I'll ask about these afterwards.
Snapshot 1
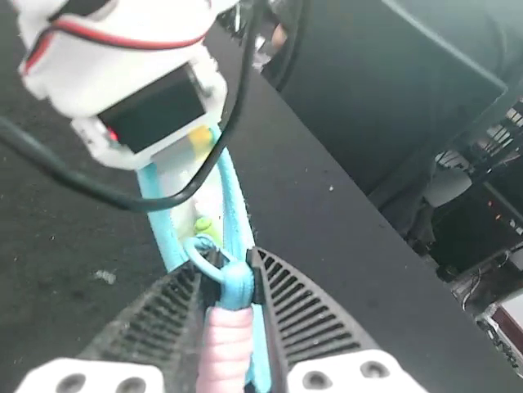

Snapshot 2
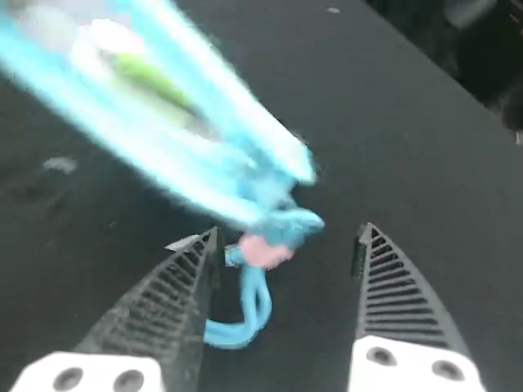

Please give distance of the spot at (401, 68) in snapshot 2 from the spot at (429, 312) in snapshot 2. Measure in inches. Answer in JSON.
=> {"value_in": 13.5}
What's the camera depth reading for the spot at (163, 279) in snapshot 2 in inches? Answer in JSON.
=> {"value_in": 4.2}
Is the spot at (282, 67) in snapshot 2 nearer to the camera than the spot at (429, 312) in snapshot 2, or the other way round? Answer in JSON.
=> {"value": "spot at (429, 312) in snapshot 2"}
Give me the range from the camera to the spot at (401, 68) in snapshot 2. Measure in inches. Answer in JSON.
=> {"value_in": 14.9}
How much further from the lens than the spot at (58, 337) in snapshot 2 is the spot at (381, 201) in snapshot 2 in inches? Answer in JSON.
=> {"value_in": 3.9}
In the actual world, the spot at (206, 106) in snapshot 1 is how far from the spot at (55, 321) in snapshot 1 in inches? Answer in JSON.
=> {"value_in": 9.1}
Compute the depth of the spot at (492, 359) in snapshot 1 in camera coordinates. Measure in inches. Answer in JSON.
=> {"value_in": 16.0}
